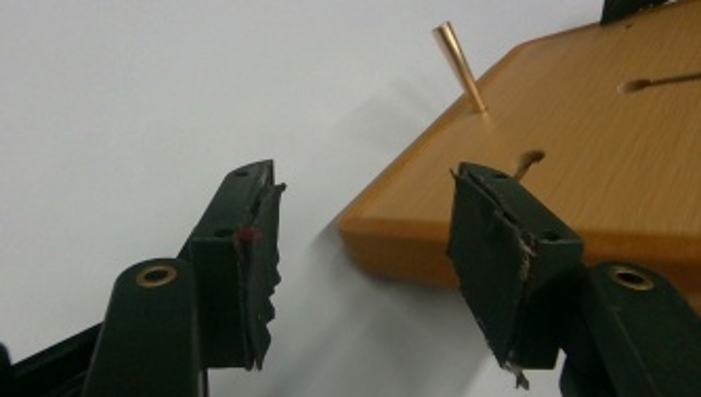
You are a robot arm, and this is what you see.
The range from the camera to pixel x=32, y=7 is 23.3 centimetres.
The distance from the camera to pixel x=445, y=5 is 29.9 centimetres.
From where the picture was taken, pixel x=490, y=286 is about 8.6 centimetres away.
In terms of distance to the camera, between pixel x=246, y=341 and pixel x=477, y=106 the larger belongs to pixel x=477, y=106.
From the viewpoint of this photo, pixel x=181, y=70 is 22.1 centimetres away.
